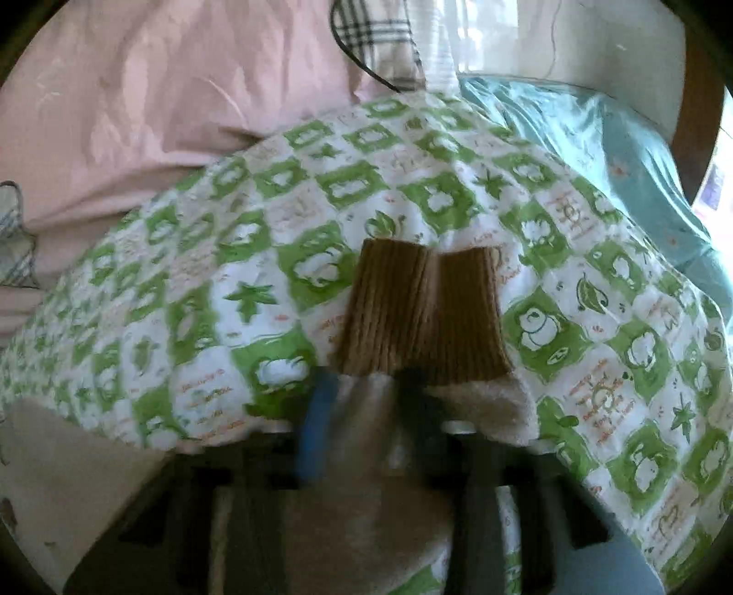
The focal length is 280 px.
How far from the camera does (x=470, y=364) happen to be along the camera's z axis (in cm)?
10.3

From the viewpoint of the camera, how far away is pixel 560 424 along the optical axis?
0.09 meters

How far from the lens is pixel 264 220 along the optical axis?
166mm

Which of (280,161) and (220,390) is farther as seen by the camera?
(280,161)

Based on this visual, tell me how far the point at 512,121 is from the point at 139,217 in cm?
60.8

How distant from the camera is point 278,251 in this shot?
15.0 cm

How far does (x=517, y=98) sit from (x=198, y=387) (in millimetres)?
703

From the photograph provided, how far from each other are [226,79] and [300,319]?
265 mm

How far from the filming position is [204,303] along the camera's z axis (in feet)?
0.46

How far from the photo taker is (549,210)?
141mm

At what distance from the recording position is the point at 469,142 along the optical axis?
0.592 ft

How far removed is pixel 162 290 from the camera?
153 millimetres

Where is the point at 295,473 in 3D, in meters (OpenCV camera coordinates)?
(-0.018, 0.046, 0.063)

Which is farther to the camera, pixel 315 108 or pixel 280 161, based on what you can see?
pixel 315 108

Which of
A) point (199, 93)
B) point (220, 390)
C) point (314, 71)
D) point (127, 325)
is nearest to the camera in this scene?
point (220, 390)

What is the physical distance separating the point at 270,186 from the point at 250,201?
0.060ft

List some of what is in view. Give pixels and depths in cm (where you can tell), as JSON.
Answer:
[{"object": "light blue pillow", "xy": [609, 137]}, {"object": "blanket", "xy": [228, 274], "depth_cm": 14.7}]

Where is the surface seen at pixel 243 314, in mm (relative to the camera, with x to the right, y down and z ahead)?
(-61, 6, 133)
